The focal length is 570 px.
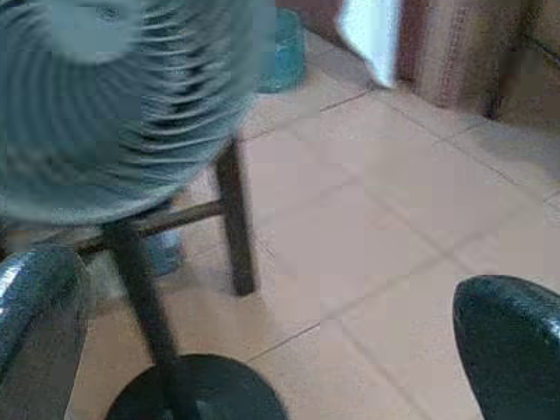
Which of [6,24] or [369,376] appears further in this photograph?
[369,376]

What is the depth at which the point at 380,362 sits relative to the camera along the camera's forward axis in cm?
91.2

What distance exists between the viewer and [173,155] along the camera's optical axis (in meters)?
0.365

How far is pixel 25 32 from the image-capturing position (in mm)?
317

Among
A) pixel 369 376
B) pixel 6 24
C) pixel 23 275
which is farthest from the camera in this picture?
pixel 369 376

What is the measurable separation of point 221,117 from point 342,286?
691mm

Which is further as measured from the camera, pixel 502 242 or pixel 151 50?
pixel 502 242

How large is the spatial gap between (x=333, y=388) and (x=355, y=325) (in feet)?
0.410

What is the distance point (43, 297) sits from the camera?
2.94 inches

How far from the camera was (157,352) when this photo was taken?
2.125ft

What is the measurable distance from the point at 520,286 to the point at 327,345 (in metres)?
0.871

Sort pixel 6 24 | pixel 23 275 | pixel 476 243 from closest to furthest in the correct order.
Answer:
pixel 23 275
pixel 6 24
pixel 476 243

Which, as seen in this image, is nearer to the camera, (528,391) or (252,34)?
(528,391)

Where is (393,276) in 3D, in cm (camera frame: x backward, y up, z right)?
(-103.7, -12.2, 20.2)

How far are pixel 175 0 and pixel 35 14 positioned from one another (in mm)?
84

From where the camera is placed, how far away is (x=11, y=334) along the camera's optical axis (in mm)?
66

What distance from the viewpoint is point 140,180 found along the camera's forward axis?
1.169ft

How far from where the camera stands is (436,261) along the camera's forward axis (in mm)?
1065

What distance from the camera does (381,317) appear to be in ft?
3.194

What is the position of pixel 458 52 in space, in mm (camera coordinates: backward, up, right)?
(-1348, 354, 401)

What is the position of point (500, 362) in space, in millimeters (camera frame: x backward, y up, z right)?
(-88, -23, 33)

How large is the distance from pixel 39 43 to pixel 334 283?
0.777m
